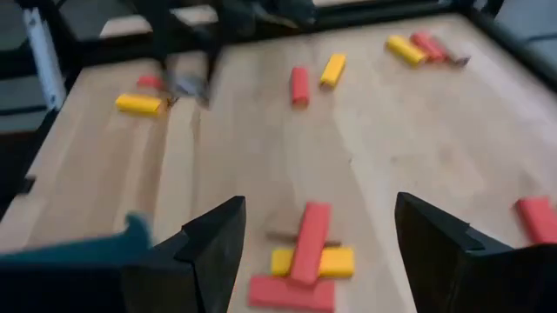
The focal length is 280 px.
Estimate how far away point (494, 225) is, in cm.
27.7
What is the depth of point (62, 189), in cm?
34.8
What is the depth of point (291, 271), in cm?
23.9
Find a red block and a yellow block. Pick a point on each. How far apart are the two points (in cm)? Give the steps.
Red block: at (273, 294), depth: about 24.1 cm
Yellow block: at (337, 256), depth: about 25.6 cm
Gap in the image plane: about 6.4 cm
Depth gap = 25.6 - 24.1 = 1.5 cm
Distance = sqrt(gap in the image plane^2 + depth gap^2) = sqrt(6.4^2 + 1.5^2) = 6.6 cm
